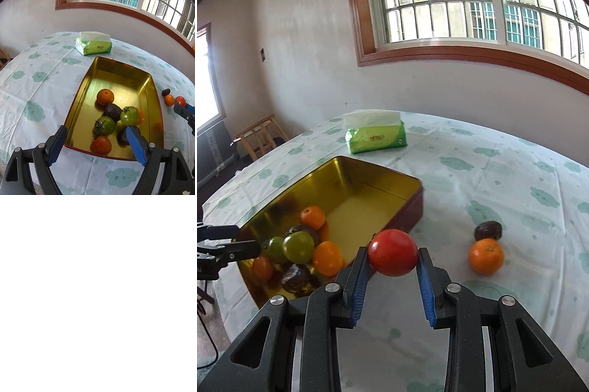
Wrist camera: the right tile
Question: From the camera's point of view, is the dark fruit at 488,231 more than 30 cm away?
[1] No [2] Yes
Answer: [1]

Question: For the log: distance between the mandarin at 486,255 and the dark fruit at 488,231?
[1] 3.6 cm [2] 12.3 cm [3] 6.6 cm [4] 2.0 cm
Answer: [1]

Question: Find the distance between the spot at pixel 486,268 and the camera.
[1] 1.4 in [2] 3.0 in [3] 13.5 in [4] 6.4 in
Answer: [4]

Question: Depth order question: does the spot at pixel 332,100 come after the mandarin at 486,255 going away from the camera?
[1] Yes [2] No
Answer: [1]

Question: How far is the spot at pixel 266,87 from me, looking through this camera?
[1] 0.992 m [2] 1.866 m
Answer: [2]

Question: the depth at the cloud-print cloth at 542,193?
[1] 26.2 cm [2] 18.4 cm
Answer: [1]

